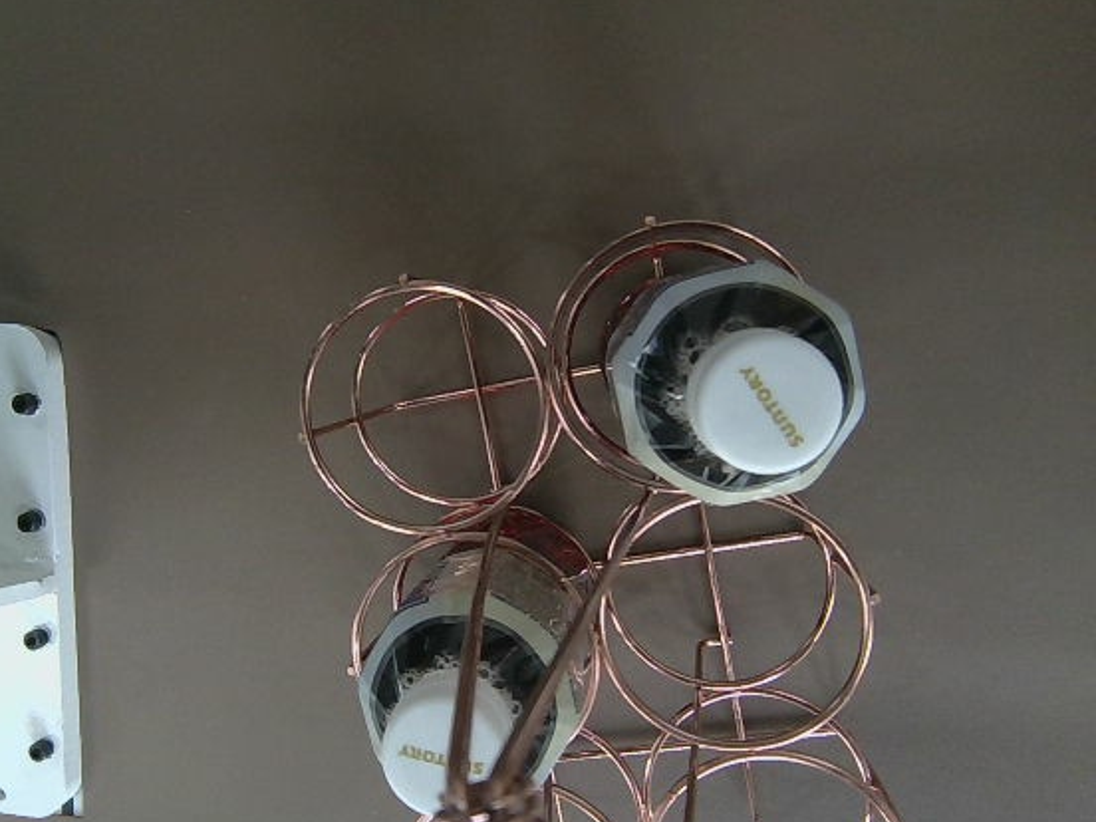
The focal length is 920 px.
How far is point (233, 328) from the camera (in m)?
0.450
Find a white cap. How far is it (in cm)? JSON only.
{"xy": [763, 392], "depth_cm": 19.7}
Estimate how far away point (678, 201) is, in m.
0.400
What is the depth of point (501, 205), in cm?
41.6
